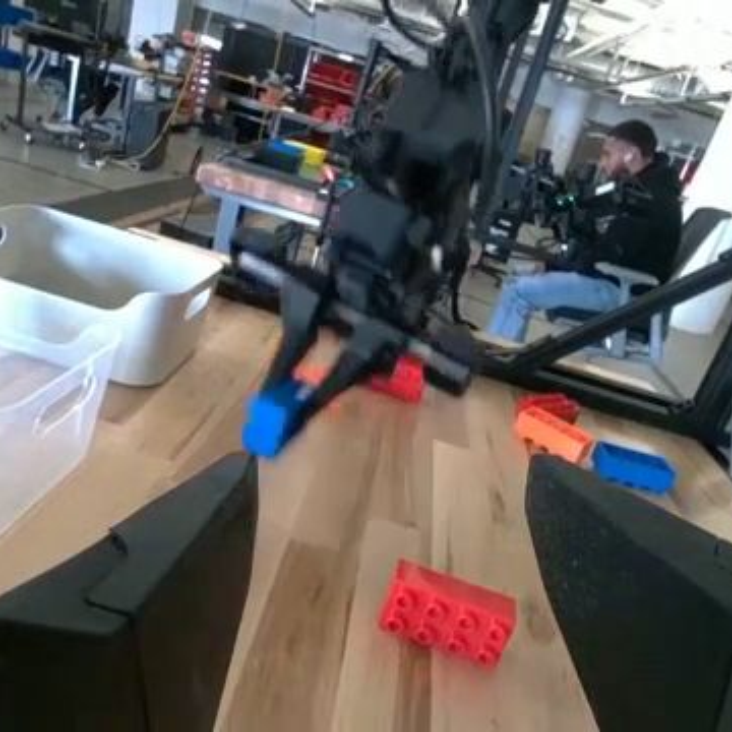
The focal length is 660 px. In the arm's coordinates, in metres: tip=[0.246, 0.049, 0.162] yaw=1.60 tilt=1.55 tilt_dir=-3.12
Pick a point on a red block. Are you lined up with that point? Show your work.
Red block: at (446, 613)
Going straight down, the gripper lands: below the image
Gap right in the image ≈ 0.081 m
Gap up in the image ≈ 0.164 m
Image right, in the arm's axes = (cos(yaw), sin(yaw)) = (cos(1.60), sin(1.60)) = (-0.029, 1.000)
Image up, in the arm's axes = (-sin(yaw), cos(yaw)) = (-1.000, -0.029)
Move = gap right · image right + gap up · image up = 0.081 · (-0.029, 1.000) + 0.164 · (-1.000, -0.029) = (-0.166, 0.076) m
New position = tip + move = (0.246, 0.049) + (-0.166, 0.076) = (0.080, 0.125) m
Distance to move = √((-0.166)² + 0.076²) = 0.183 m
Lined up (within 0.02 m)? 0.183 ≥ 0.02, so no
